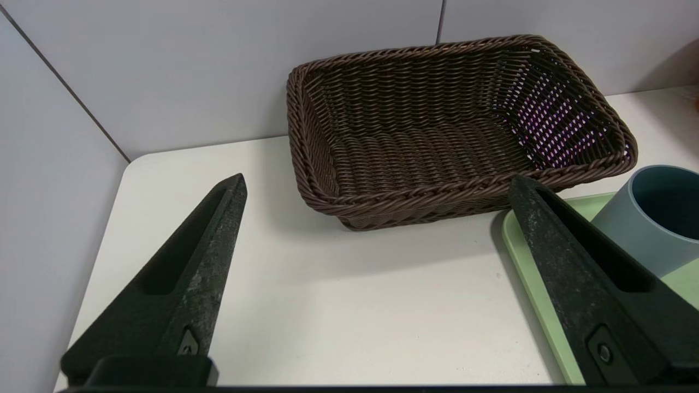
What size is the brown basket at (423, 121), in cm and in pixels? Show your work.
True size ≈ 29.7 cm
Edge pixels: (291, 150), (614, 110)
Size in pixels = sqrt((614 - 291)^2 + (150 - 110)^2) = 325 px
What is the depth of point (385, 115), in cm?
43.4
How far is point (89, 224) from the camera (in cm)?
38.2
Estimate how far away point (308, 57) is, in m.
0.384
